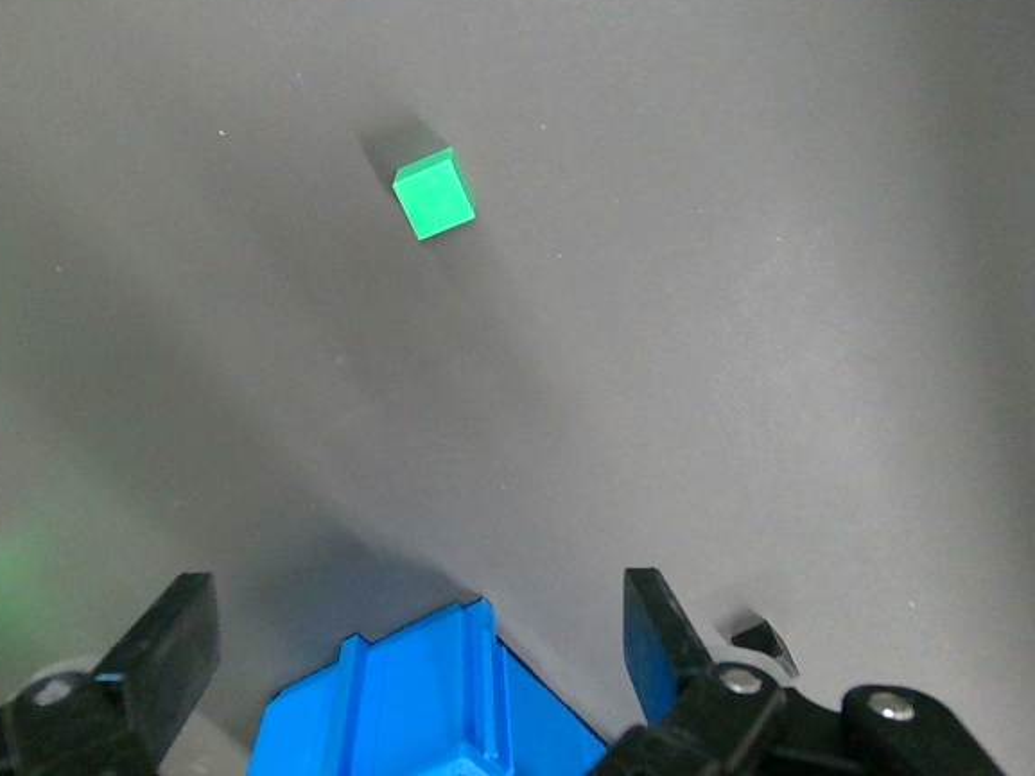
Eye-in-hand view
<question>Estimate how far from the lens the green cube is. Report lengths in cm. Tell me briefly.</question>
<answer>Somewhere near 38.0 cm.</answer>
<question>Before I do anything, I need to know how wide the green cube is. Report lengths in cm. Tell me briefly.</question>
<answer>Best guess: 3.7 cm.</answer>
